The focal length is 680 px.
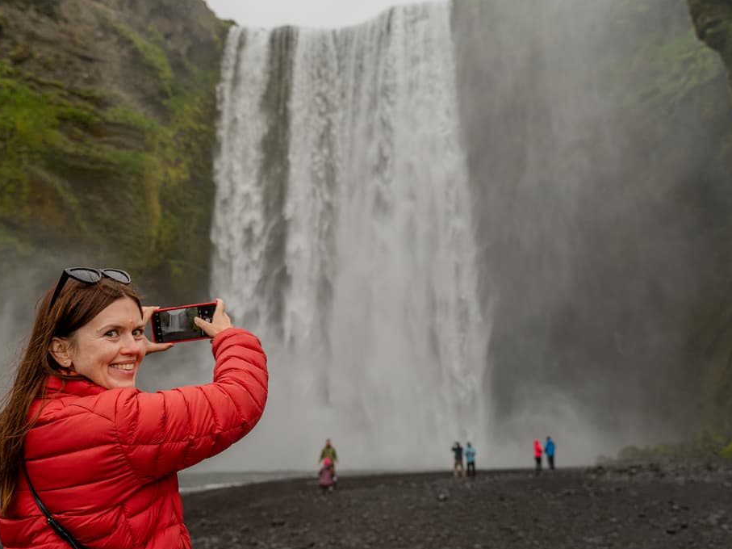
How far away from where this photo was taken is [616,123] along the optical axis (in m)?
32.9

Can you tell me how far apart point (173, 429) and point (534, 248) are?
3383cm

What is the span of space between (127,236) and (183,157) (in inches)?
245

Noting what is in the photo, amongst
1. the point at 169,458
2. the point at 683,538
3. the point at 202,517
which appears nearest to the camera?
the point at 169,458

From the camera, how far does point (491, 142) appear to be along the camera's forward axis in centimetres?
3632

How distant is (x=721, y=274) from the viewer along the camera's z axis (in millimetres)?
29850

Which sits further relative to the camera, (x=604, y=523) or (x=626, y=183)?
(x=626, y=183)

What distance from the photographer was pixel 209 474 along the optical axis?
27301mm

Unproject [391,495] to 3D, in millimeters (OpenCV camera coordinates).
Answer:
(559, 4820, 14937)

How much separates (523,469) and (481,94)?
2166 centimetres

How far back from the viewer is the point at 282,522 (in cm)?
1215

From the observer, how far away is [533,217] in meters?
34.8

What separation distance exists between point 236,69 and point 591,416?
92.2ft

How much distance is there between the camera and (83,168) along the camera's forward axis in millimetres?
33203

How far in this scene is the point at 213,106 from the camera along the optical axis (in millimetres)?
40408

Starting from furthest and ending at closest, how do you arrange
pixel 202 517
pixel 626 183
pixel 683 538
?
pixel 626 183 → pixel 202 517 → pixel 683 538

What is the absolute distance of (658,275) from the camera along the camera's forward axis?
31.3 m

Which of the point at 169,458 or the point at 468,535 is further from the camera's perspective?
the point at 468,535

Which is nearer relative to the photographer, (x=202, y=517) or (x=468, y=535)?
(x=468, y=535)

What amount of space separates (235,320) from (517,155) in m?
16.9

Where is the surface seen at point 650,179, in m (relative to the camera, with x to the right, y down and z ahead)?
(12.91, -4.30, 31.32)

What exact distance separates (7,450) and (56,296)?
485mm

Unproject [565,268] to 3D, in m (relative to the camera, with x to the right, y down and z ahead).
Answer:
(9.73, -0.29, 33.65)
